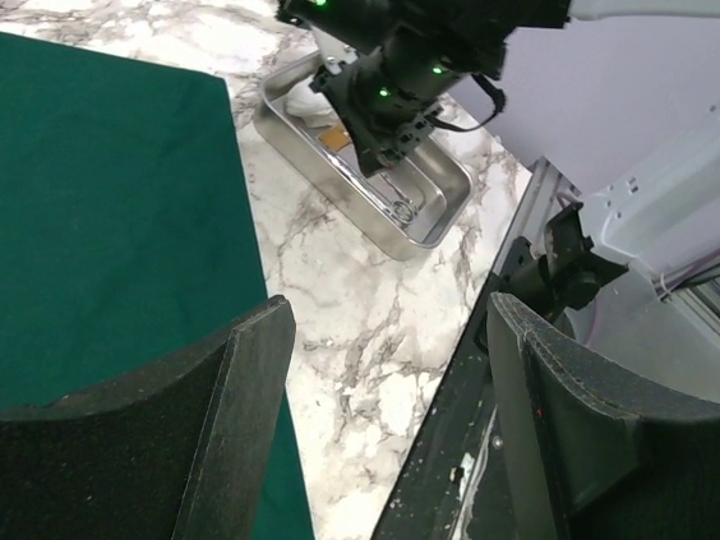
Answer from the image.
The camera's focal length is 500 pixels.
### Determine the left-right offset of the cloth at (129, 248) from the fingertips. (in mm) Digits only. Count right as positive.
-205

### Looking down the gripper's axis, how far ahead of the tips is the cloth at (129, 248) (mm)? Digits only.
157

